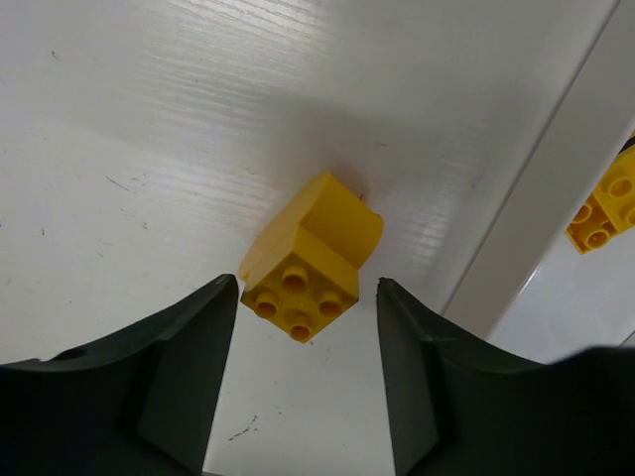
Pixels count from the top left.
1. Which one is closer to the fingertips here, the yellow lego seen at (607, 213) or the small yellow plastic brick seen at (299, 272)?
small yellow plastic brick
